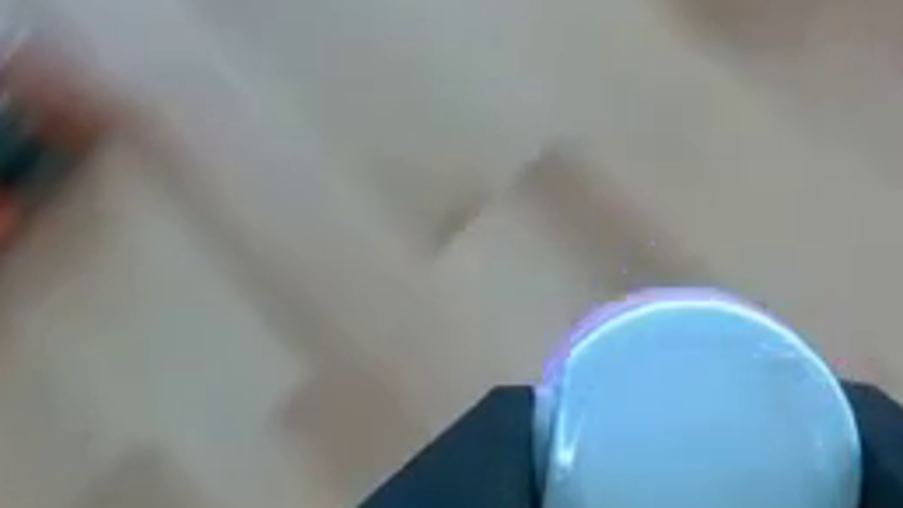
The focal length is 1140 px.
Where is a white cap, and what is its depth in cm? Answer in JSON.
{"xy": [694, 418], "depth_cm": 9.0}
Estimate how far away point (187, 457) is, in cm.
29.1
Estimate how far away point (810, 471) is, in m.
0.090
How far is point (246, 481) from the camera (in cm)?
28.7
